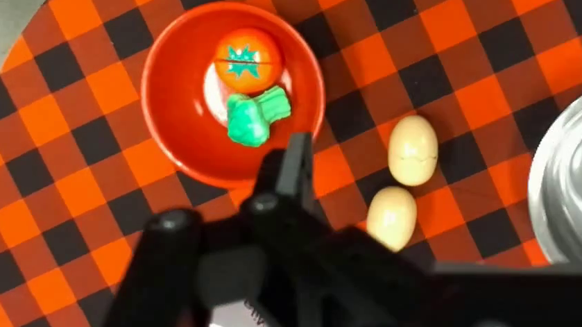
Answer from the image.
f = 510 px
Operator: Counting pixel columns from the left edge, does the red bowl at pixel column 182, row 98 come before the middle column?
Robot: yes
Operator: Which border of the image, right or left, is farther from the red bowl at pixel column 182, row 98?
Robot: right
